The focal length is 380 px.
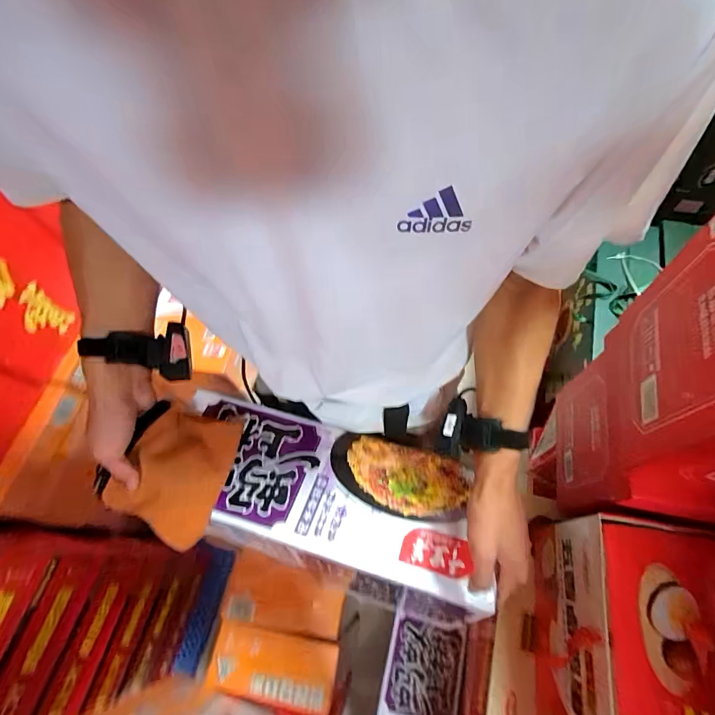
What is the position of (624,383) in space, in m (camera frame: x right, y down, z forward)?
(0.324, 0.031, 0.438)

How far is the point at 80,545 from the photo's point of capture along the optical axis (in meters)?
0.812

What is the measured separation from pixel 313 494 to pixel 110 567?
67.3 centimetres

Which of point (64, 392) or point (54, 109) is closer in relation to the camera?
point (54, 109)

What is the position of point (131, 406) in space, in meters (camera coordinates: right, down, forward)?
(-0.259, 0.058, 0.466)

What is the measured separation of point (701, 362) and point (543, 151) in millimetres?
252

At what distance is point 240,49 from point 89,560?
0.992 m

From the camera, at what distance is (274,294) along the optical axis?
328 millimetres

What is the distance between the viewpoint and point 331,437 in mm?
560

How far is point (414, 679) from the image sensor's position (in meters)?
0.841

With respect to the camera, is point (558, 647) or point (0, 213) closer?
point (558, 647)

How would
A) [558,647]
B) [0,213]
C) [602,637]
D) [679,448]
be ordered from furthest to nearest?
1. [0,213]
2. [558,647]
3. [602,637]
4. [679,448]

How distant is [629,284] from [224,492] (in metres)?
0.887

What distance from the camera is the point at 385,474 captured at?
526 mm

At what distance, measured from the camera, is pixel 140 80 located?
20.7 cm

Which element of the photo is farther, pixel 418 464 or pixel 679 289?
pixel 418 464

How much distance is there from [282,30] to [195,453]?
1.598ft

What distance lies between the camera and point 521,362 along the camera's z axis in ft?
1.257

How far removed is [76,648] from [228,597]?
291mm

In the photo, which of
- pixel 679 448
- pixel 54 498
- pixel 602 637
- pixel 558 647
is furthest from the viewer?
pixel 54 498

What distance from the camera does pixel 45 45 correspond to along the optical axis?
208mm

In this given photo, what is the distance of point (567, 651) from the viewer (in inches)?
19.18

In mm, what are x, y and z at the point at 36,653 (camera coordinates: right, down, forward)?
(-581, 542, 740)
